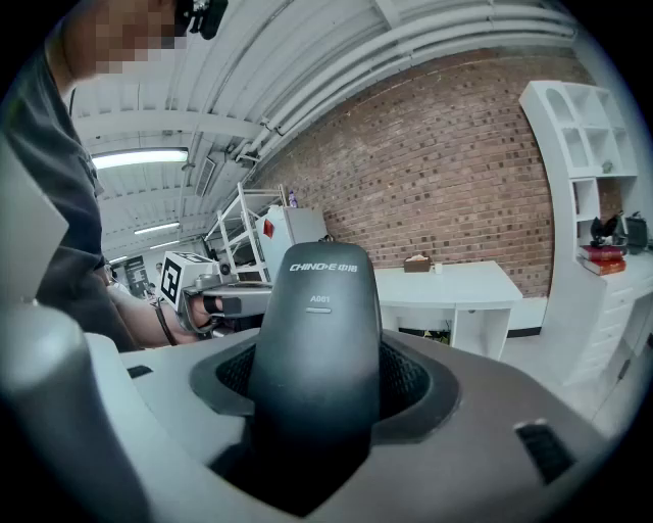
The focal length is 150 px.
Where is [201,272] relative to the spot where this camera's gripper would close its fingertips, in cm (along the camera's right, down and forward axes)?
(-16.5, -3.1, 7.5)

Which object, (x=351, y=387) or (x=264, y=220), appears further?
(x=264, y=220)

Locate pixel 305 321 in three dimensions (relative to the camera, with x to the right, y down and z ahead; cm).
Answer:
(-1.1, 3.7, 8.4)

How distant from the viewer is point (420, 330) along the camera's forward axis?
1.311 m

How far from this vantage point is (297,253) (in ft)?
0.342

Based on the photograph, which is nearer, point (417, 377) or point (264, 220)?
point (417, 377)

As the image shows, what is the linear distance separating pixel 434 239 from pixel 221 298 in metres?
1.432

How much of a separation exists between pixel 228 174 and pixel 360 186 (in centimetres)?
221.3

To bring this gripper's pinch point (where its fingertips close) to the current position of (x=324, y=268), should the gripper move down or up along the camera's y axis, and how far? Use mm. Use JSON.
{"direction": "up", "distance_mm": 46}

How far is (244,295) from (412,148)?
4.978ft

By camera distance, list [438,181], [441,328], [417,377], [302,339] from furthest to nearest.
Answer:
[441,328]
[438,181]
[302,339]
[417,377]

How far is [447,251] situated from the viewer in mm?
1077

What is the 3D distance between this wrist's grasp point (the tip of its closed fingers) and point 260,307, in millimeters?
85

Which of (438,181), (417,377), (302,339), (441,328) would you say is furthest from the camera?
(441,328)

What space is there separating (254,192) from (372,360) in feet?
6.863

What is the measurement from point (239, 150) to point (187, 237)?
433.7 centimetres

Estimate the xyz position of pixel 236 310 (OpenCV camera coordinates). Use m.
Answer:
(-0.099, 0.060, 0.154)

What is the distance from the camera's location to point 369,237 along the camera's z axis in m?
1.492

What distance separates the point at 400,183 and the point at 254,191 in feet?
5.318

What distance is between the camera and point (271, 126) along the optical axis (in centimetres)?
134.3

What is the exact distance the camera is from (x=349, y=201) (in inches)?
60.11

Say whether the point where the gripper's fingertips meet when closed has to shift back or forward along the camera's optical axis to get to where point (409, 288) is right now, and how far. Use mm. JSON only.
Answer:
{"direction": "forward", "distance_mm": 819}

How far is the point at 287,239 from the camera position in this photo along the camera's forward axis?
131.5cm

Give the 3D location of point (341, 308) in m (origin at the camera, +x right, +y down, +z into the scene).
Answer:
(0.010, 0.031, 0.087)

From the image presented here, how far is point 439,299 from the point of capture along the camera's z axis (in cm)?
69.9

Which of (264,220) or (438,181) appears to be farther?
(264,220)

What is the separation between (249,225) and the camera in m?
1.578
